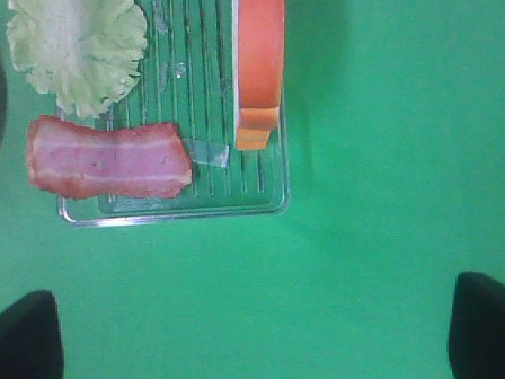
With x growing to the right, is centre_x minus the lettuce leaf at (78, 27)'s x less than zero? no
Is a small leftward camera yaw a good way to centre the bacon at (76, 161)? yes
